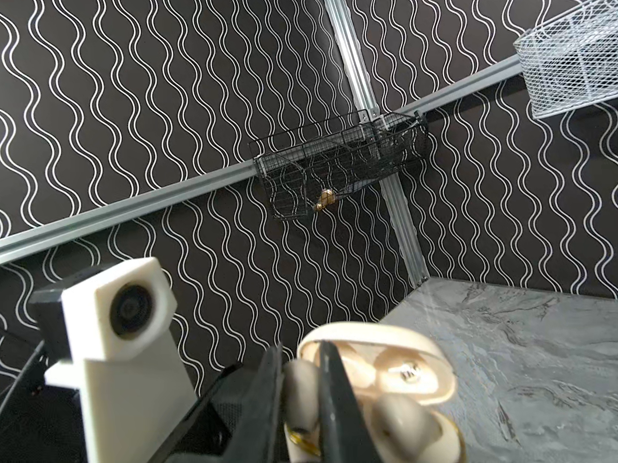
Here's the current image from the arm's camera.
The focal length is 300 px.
how far is the hand from the glossy off-white earbud at (x=302, y=401) at the finger tips
I estimate 1.3 centimetres.
